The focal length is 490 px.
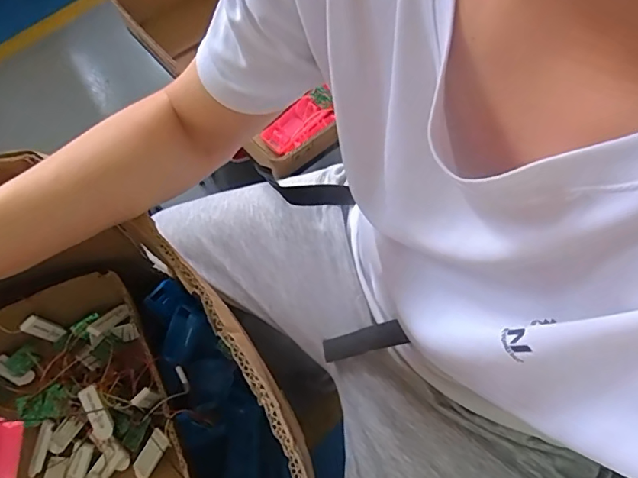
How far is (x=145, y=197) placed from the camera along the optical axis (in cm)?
37.3

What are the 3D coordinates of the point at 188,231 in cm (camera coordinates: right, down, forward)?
(-17.3, -0.9, 64.5)

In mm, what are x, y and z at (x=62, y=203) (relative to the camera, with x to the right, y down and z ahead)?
(-173, -24, 328)

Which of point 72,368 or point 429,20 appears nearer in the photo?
point 429,20

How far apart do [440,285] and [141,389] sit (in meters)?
0.337

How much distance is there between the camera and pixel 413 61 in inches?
8.89

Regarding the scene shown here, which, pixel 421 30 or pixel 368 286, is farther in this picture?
pixel 368 286

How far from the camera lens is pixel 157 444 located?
504 millimetres

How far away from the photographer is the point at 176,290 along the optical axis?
0.601m

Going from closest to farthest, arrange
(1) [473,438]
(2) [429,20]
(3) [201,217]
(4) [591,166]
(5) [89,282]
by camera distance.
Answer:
1. (4) [591,166]
2. (2) [429,20]
3. (1) [473,438]
4. (5) [89,282]
5. (3) [201,217]

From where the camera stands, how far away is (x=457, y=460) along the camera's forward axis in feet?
1.462

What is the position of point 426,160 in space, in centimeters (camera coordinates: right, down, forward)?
(5.4, -3.9, 25.0)

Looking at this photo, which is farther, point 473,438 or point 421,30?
point 473,438

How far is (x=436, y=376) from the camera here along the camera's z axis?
0.456 meters

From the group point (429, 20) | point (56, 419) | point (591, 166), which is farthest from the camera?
point (56, 419)

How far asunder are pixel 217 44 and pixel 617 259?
0.280 metres

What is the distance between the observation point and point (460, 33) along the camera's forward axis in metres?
0.195

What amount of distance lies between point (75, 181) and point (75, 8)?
1.544 m

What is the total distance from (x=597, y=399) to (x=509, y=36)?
0.141 metres

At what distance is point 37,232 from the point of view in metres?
0.317

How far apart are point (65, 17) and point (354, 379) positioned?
1610 mm

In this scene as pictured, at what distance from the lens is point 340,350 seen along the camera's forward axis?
1.688 ft

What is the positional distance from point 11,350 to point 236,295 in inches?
11.04
